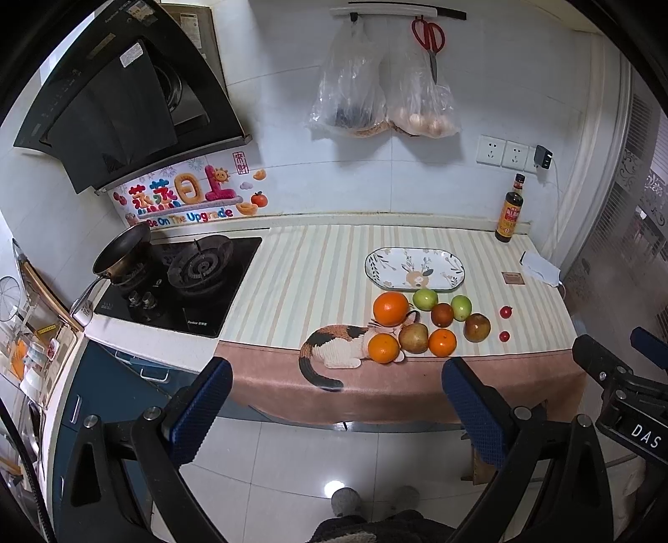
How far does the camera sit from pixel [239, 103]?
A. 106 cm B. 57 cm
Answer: B
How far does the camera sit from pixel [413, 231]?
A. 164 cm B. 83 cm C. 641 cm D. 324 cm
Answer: B
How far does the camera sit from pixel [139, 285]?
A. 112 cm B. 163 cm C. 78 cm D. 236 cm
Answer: C
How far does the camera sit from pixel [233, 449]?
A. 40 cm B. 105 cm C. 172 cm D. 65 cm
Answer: B
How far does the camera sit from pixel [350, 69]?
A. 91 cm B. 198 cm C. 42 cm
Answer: C
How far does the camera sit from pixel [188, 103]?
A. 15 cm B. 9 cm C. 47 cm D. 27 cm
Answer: C
